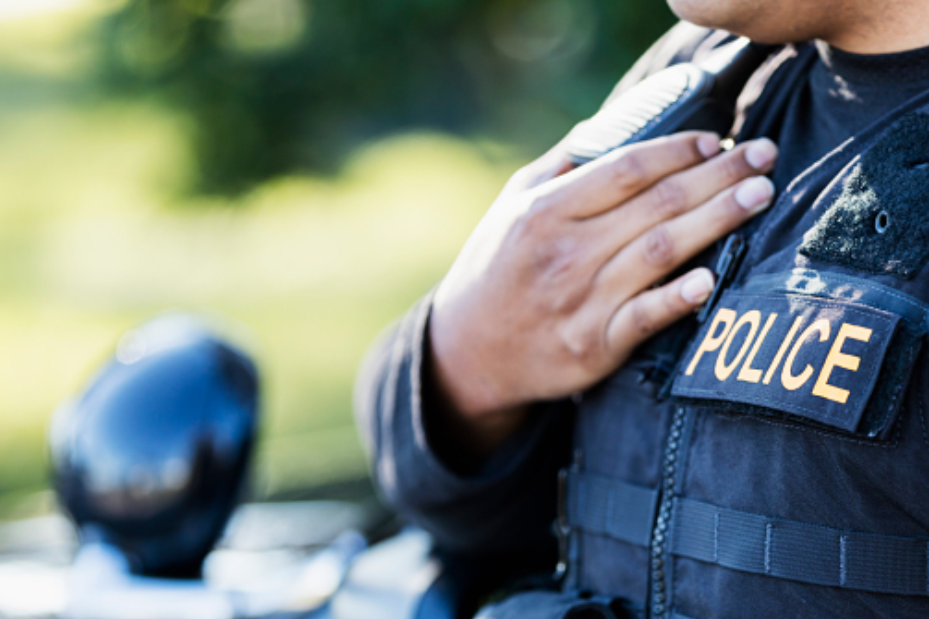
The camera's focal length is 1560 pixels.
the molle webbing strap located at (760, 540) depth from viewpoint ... 0.901 m.
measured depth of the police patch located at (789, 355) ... 0.886 m.
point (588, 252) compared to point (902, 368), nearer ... Point (902, 368).
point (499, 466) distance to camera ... 1.153 m.
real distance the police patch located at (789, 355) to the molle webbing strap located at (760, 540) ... 0.108 m.
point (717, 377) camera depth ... 0.923 m.
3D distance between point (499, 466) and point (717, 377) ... 0.276 m.
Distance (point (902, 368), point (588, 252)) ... 0.262 m.
